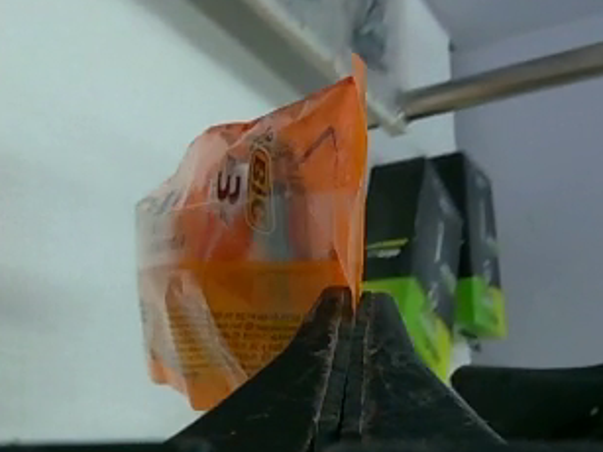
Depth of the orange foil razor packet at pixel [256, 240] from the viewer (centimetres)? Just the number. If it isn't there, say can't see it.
16.5
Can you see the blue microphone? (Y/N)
N
